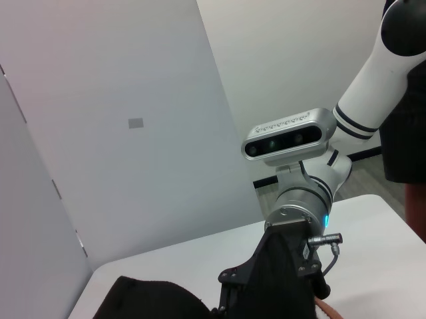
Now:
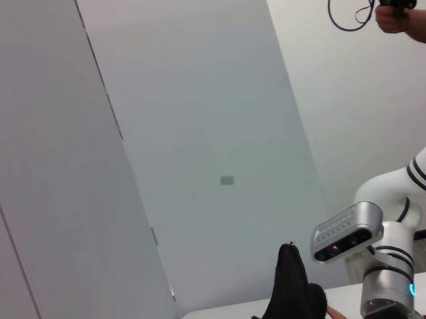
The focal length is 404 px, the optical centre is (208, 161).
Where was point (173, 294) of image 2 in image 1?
[82, 246]
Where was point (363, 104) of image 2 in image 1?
[273, 40]
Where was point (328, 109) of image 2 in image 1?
[240, 47]
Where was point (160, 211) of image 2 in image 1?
[60, 160]
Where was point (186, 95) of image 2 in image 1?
[80, 25]
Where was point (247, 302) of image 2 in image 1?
[163, 248]
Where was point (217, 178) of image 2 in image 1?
[125, 121]
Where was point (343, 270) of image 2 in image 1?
[256, 208]
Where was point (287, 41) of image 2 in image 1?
out of view
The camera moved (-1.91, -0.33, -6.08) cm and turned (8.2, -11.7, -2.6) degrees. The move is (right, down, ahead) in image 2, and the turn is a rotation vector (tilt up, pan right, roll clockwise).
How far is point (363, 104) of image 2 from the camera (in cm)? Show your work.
Match in image 1: (273, 40)
Lens distortion: small
With the camera's turn undone = (273, 40) rotated by (-8.2, 11.7, 2.6) degrees = (363, 101)
Shift in y = 101 - 104 = -3 px, too small to triangulate
Depth by eye ≈ 212.9 cm
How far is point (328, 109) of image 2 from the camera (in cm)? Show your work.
Match in image 1: (240, 47)
Lens distortion: small
With the camera's turn undone = (240, 47) rotated by (-8.2, 11.7, 2.6) degrees = (327, 108)
Shift in x = 327 - 328 = -1 px, too small to triangulate
Depth by eye ≈ 215.2 cm
